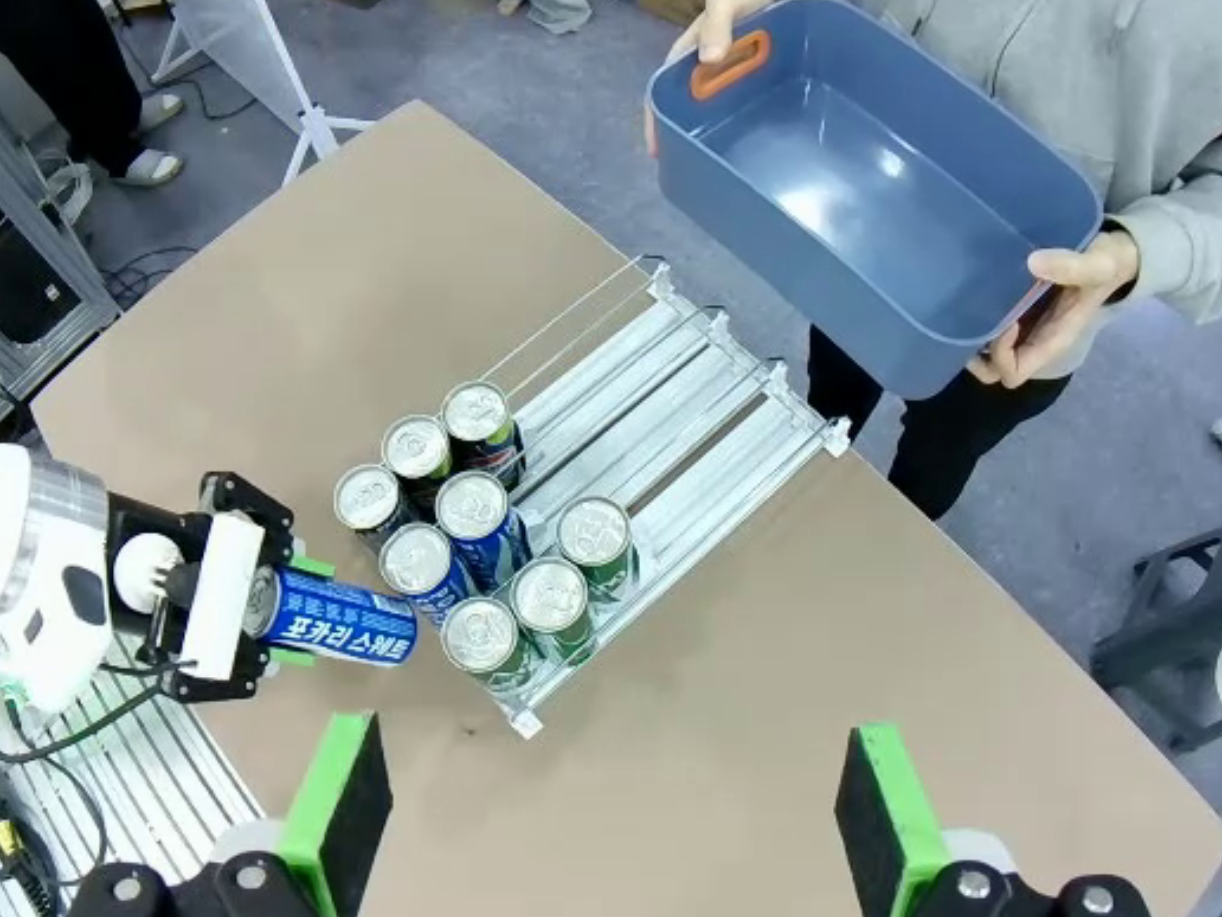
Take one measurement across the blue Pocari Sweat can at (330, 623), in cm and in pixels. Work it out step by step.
Actual size ≈ 4.8 cm
Edge pixels: (324, 655), (339, 583)
Size in pixels = sqrt((339 - 324)^2 + (655 - 583)^2) = 74 px
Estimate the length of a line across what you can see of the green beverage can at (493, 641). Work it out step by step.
Actual size ≈ 4.7 cm
Edge pixels: (469, 673), (513, 617)
Size in pixels = sqrt((513 - 469)^2 + (673 - 617)^2) = 71 px
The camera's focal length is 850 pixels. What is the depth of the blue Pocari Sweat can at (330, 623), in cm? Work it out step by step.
Depth = focal length * actual size / size in pixels = 850 * 4.8 / 74 = 55.1 cm
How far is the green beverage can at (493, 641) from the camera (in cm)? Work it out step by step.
Depth = focal length * actual size / size in pixels = 850 * 4.7 / 71 = 56.3 cm
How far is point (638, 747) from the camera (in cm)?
66.0
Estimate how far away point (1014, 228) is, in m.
0.56
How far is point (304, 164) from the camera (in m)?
2.03
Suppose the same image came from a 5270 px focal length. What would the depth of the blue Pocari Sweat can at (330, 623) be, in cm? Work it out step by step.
Depth = focal length * actual size / size in pixels = 5270 * 4.8 / 74 = 341.8 cm
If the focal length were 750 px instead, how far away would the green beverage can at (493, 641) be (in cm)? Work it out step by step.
Depth = focal length * actual size / size in pixels = 750 * 4.7 / 71 = 49.6 cm
